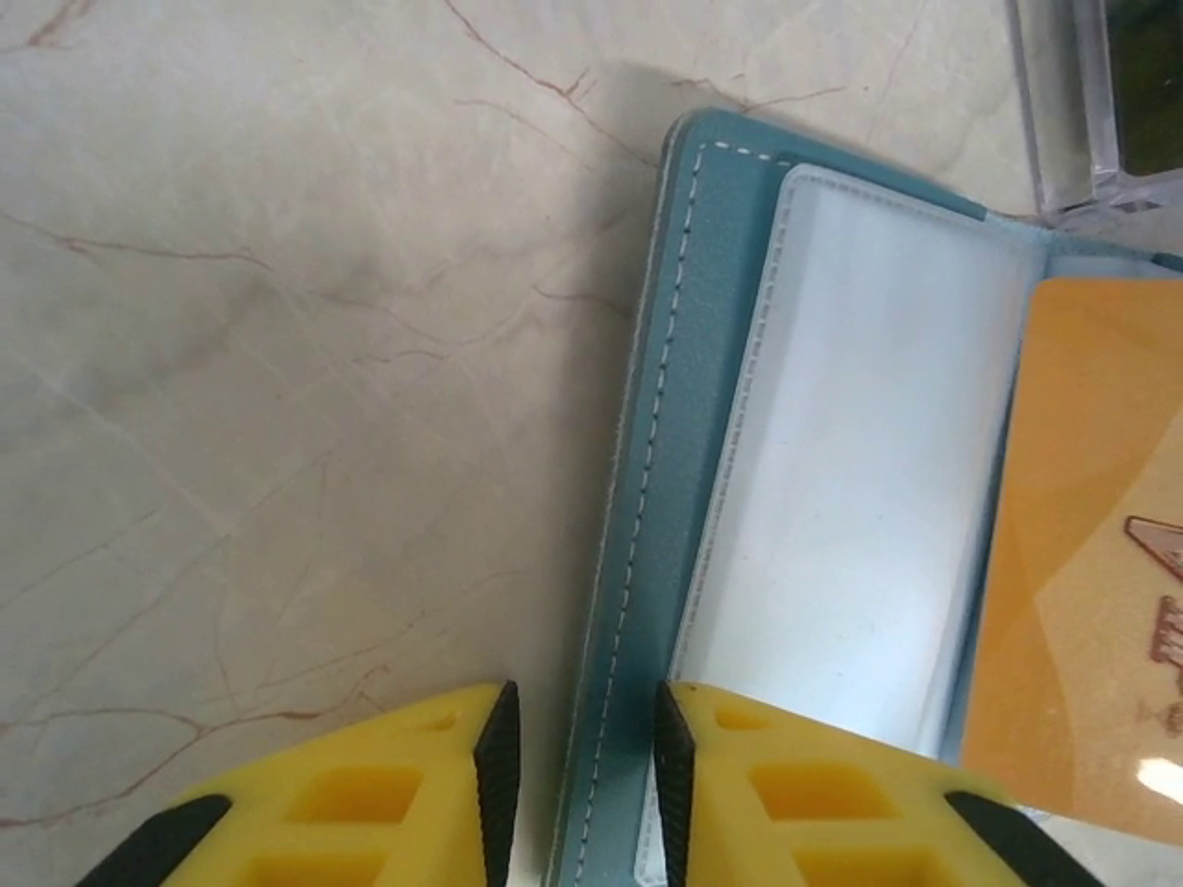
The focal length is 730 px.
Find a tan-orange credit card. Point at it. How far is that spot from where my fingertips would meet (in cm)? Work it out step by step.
Where the fingertips would meet: pixel (587, 720), depth ≈ 9.3 cm
Tan-orange credit card: pixel (1074, 725), depth ≈ 11.2 cm
Forward = object depth − fingertip depth = 11.2 − 9.3 = 1.9 cm
Right of the fingertips ≈ 7.6 cm
Down from the fingertips ≈ 0.9 cm
Distance = √(forward² + right² + down²) = √(1.9² + 7.6² + 0.9²) = 7.9 cm
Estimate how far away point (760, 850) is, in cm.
5.5
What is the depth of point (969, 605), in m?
0.118
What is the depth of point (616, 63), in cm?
8.3
